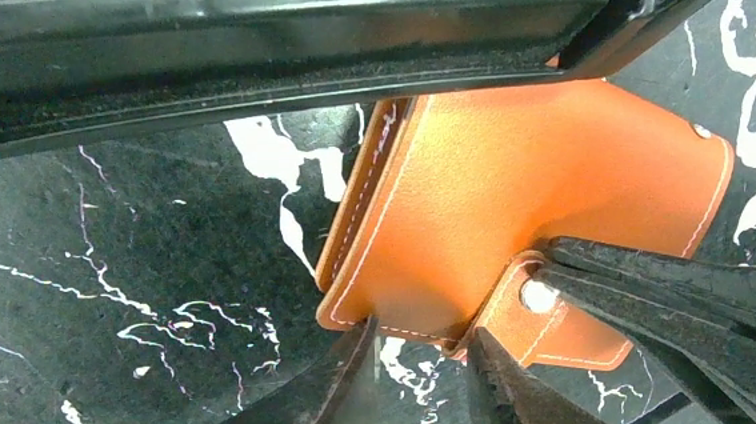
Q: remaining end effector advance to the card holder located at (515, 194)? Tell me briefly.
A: Approx. 0.7 in.
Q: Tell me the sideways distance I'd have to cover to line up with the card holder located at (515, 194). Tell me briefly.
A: 0.9 in to the right, more or less.
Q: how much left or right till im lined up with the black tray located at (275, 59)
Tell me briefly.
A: 0.8 in to the left or so.
